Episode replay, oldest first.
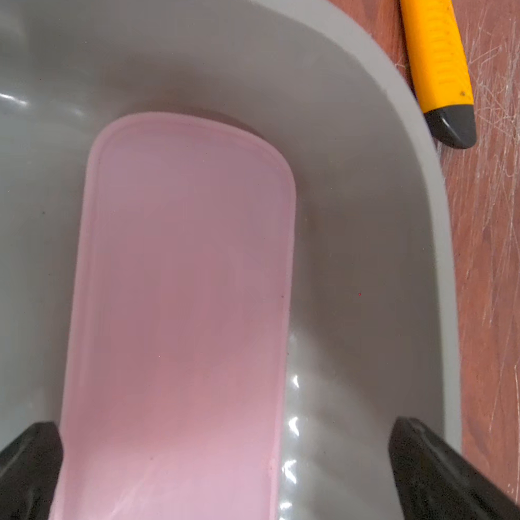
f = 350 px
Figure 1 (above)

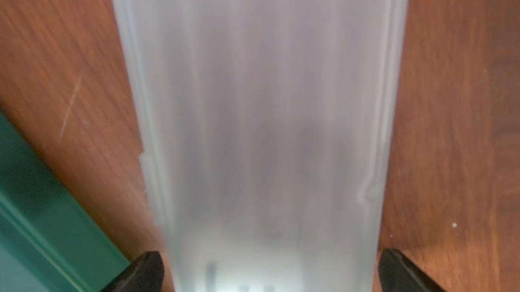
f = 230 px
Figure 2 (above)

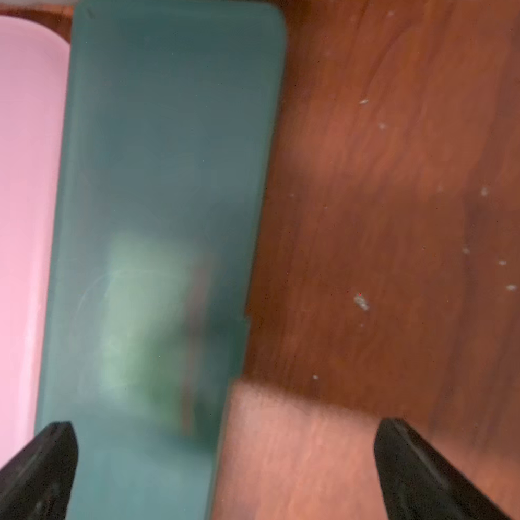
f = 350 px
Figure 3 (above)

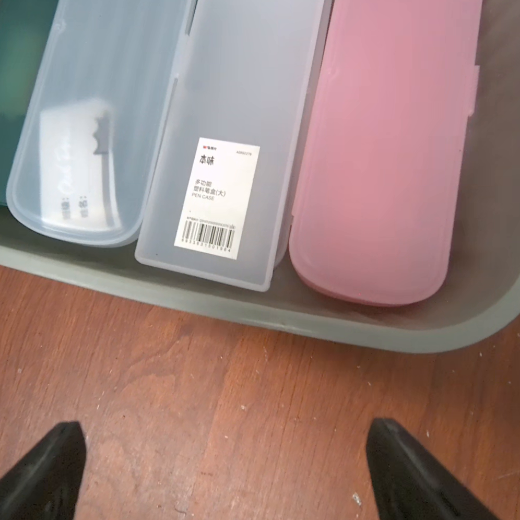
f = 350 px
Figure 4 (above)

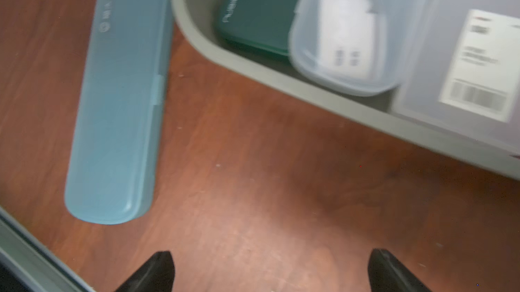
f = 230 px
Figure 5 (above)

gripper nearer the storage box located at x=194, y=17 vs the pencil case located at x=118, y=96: storage box
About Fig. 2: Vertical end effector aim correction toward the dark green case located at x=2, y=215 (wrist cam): up
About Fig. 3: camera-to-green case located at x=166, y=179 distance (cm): 11
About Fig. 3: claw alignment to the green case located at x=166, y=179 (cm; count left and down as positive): 2, -5
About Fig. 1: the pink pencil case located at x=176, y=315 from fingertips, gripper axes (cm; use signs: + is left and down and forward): 2, -1, 4
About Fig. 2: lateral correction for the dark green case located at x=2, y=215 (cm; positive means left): 10
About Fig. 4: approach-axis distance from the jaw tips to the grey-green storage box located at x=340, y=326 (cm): 6
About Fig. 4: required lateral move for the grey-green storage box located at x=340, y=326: right
